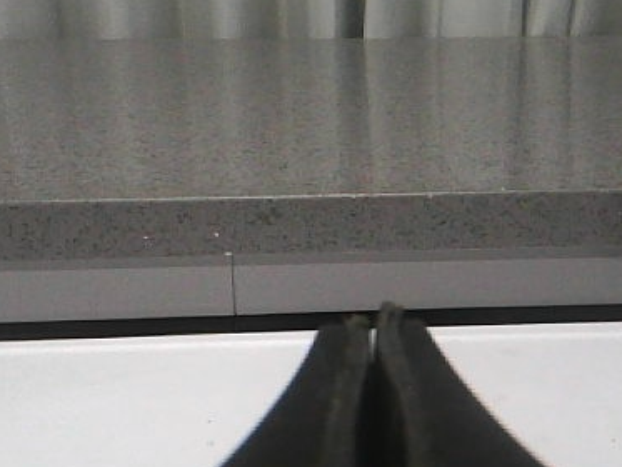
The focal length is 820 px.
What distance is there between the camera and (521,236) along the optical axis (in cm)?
51.6

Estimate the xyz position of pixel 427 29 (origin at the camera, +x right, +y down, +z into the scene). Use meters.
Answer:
(0.163, -0.286, 1.122)

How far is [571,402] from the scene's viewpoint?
1.521 feet

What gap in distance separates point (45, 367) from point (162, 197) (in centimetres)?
12.6

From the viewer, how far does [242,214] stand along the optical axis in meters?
0.518

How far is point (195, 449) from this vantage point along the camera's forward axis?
0.443 m

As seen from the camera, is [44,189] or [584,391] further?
[44,189]

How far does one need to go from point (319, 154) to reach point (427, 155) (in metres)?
0.080

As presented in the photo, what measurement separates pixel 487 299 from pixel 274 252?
149 mm

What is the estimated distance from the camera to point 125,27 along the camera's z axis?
111.3 cm

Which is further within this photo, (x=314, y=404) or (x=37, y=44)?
(x=37, y=44)

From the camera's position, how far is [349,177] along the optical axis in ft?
1.785

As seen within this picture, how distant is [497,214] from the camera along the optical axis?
1.676 ft

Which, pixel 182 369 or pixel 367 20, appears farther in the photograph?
pixel 367 20

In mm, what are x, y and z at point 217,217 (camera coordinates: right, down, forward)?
(-58, -10, 520)

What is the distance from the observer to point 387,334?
0.383 ft

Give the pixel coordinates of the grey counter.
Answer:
(334, 159)

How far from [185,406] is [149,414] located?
0.80 inches
